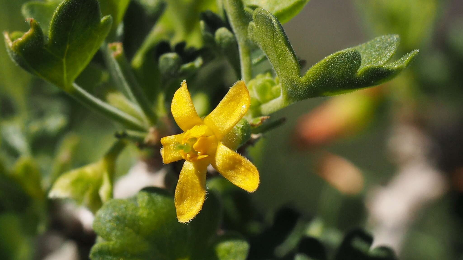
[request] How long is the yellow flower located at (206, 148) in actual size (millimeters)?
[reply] I make the yellow flower located at (206, 148) about 12 millimetres.
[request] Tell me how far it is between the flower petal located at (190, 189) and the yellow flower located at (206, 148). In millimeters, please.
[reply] It comes to 4 millimetres.
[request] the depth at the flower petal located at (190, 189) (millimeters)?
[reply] Close to 56 millimetres.
